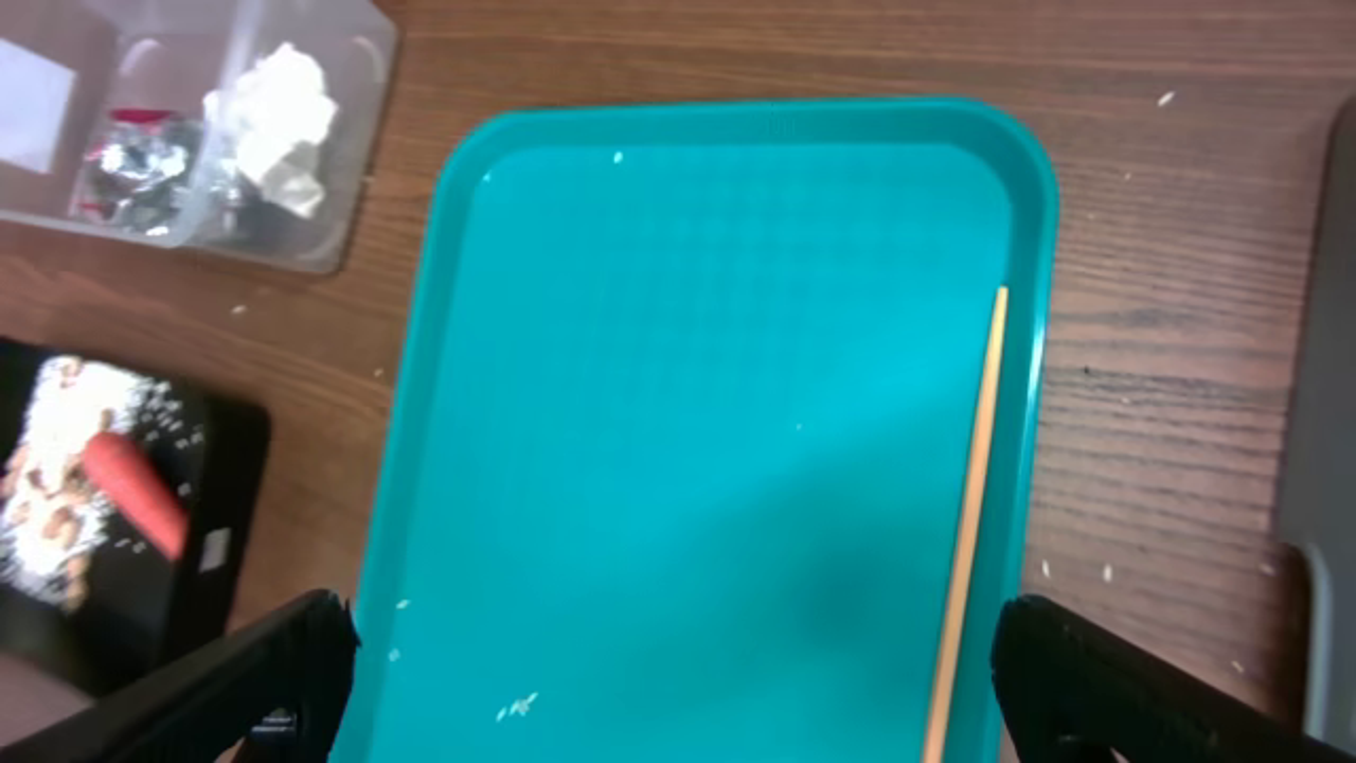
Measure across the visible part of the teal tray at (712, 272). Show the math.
True span: about 30.4 cm
Opposite edges: (391, 427), (1033, 433)
Apparent span = sqrt((1033 - 391)^2 + (433 - 427)^2) = 642 px
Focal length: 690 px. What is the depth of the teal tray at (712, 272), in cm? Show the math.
Distance from the camera = focal length * true span / apparent span = 690 * 30.4 / 642 = 32.7 cm
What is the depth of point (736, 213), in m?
0.323
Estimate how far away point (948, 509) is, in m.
0.273
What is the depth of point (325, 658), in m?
0.088
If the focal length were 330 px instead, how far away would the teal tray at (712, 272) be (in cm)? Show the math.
Distance from the camera = focal length * true span / apparent span = 330 * 30.4 / 642 = 15.6 cm
